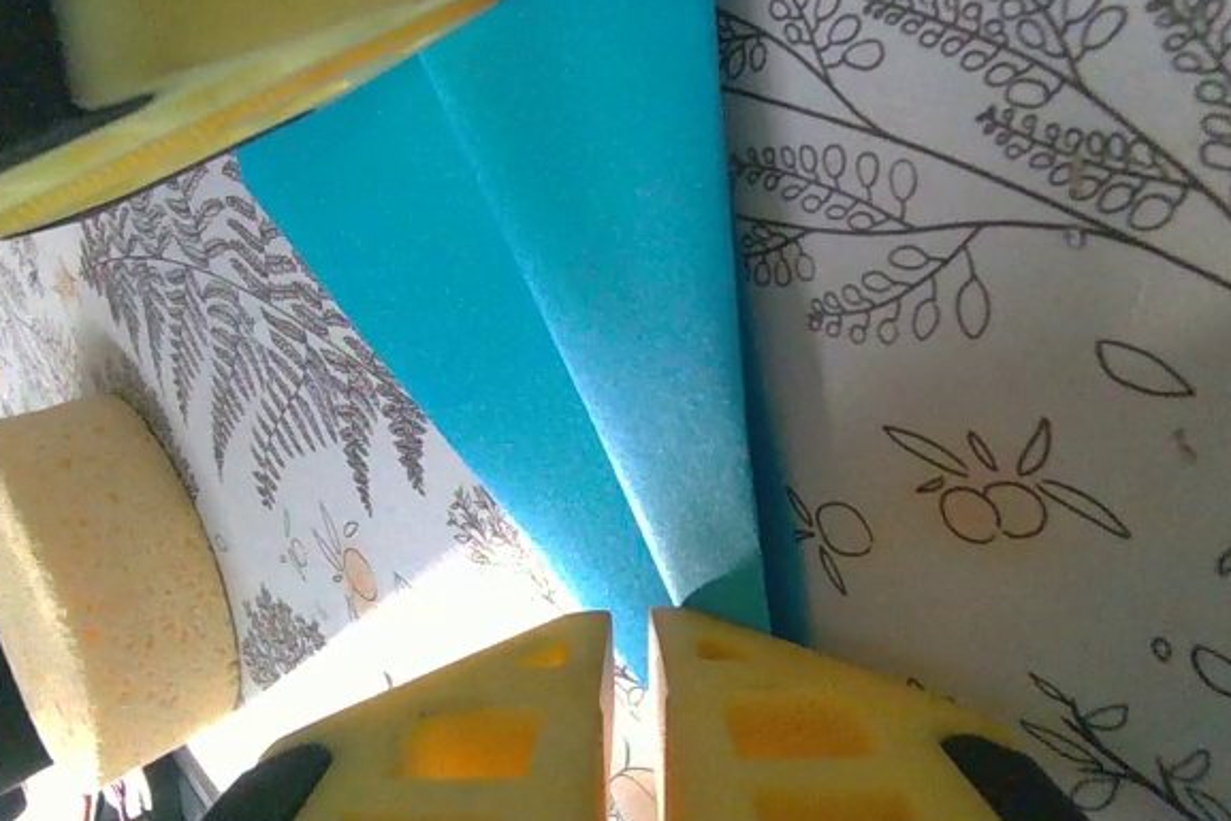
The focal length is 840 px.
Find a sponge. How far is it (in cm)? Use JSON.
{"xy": [92, 557], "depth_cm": 19.2}
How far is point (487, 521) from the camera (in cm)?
12.1
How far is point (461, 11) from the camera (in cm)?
8.0
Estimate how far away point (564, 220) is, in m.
0.090
